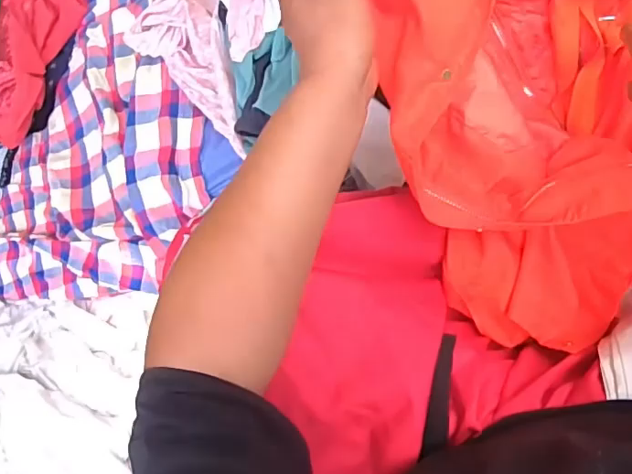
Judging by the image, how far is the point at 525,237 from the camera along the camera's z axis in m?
0.509

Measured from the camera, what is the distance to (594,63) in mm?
507

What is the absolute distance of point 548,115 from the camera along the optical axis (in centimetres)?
54.9

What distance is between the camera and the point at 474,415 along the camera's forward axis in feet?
1.392

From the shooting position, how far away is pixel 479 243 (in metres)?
0.506

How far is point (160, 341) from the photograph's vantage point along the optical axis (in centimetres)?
37.0

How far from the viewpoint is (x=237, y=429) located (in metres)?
0.334

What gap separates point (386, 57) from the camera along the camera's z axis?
18.43 inches

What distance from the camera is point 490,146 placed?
1.539 feet
